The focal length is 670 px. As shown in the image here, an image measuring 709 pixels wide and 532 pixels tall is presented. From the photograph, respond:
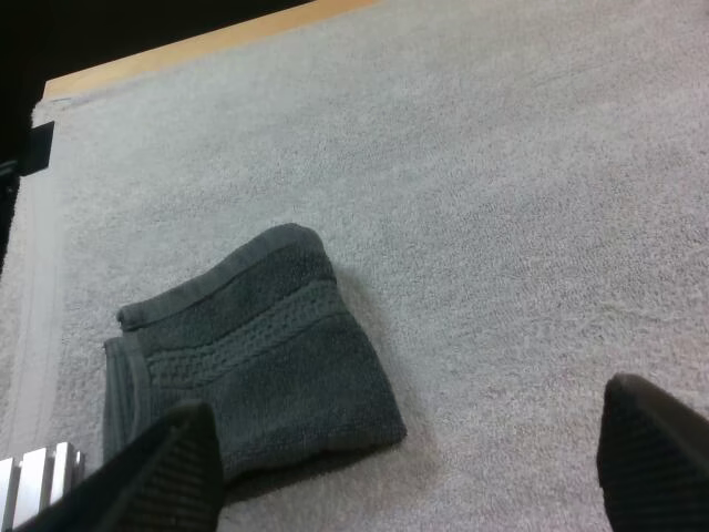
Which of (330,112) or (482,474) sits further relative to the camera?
(330,112)

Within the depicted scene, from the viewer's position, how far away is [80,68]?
666mm

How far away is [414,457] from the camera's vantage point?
359 millimetres

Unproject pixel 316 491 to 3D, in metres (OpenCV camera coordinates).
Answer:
(-0.027, 0.113, 0.358)

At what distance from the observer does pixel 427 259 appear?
1.427 feet

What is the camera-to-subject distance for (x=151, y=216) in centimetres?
50.4

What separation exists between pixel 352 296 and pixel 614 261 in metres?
0.161

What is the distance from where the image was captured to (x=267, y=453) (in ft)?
1.106

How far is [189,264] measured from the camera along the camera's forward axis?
469mm

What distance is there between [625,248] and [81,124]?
45.3 cm

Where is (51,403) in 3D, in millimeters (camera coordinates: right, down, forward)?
(-195, 78, 419)

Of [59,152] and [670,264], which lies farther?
[59,152]

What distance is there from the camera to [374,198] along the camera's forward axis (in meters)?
0.475

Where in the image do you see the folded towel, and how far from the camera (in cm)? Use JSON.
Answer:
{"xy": [249, 355], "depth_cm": 36.3}

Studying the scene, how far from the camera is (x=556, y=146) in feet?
1.546

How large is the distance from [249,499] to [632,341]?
0.738ft

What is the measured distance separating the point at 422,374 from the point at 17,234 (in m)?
0.337
